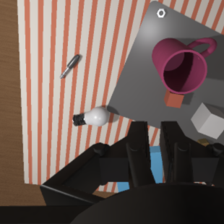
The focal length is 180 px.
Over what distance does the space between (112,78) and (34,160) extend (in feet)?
0.969

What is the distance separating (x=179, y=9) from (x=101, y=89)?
0.707 feet

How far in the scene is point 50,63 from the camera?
1.231ft

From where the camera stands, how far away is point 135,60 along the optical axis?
35.5 centimetres

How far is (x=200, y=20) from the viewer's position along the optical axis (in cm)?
30.8

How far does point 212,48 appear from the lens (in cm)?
24.4

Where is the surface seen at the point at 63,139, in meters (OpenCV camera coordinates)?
(-0.111, 0.061, 0.468)

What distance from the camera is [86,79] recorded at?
1.264 feet

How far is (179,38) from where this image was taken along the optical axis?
12.83 inches

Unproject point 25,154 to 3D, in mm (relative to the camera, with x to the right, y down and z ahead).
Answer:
(-205, 100, 498)

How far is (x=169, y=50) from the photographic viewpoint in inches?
10.17

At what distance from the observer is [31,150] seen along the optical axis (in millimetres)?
490
